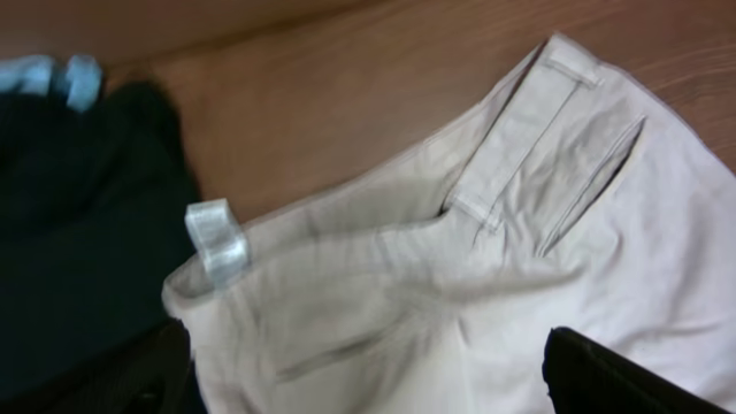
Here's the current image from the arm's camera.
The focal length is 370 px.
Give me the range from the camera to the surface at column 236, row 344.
352 mm
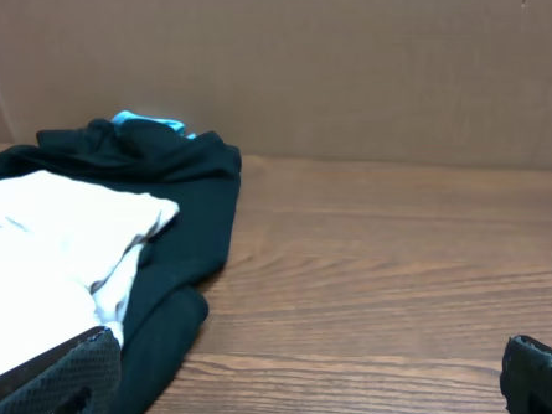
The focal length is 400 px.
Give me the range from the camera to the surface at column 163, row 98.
601 mm
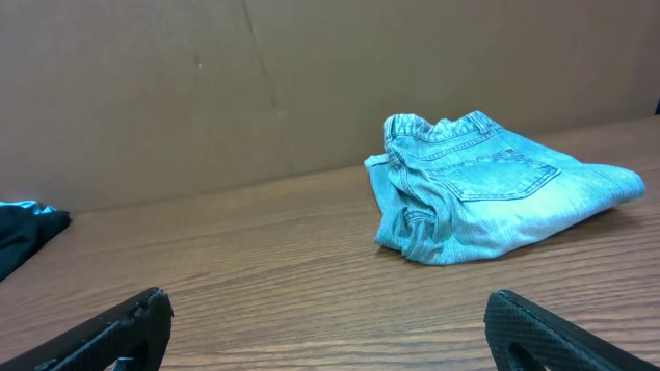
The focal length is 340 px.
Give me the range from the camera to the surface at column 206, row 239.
511 mm
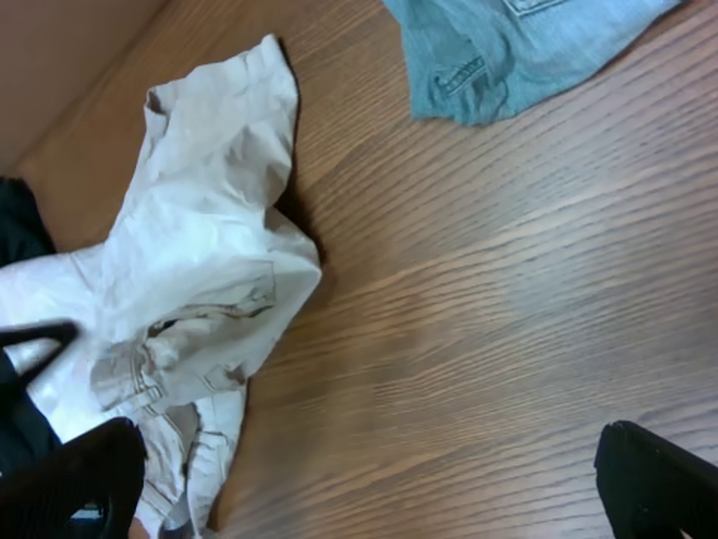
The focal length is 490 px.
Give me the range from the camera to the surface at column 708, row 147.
310 mm
